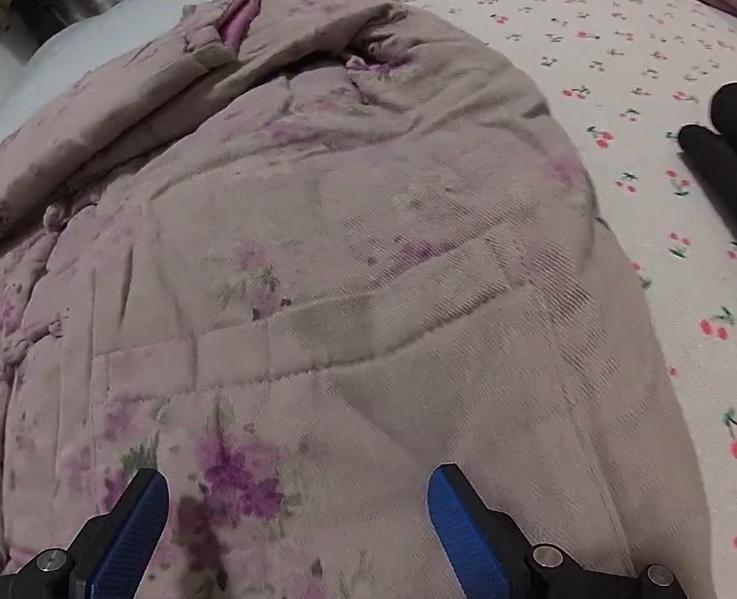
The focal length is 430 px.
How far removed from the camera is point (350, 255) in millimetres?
140

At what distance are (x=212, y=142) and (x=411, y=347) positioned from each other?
140 mm

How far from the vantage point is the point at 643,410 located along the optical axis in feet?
0.324

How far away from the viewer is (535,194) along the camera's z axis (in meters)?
0.132

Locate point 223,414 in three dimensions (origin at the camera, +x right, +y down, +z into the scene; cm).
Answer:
(-4.4, 3.5, 12.1)

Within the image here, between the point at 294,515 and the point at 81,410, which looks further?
the point at 81,410

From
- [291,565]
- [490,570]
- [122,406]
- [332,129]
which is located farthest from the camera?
[332,129]

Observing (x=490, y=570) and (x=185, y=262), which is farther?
(x=185, y=262)

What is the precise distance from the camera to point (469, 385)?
0.366 feet

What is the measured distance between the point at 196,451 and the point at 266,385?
0.099 feet

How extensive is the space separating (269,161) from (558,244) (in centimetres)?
11.6

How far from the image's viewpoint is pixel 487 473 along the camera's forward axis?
0.330 feet

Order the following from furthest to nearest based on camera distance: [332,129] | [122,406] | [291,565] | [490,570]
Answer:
[332,129] → [122,406] → [291,565] → [490,570]

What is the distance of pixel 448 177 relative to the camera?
0.145 m

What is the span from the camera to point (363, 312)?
0.128m

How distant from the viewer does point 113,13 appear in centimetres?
84.9

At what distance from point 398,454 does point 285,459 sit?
0.032m

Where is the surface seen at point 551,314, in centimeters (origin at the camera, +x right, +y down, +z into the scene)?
(5.2, 0.3, 11.4)

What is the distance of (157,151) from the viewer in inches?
8.59

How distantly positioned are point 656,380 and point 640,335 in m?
0.014

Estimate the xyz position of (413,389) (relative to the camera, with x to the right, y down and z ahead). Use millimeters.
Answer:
(13, 24, 115)

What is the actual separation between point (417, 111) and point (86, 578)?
0.620 feet
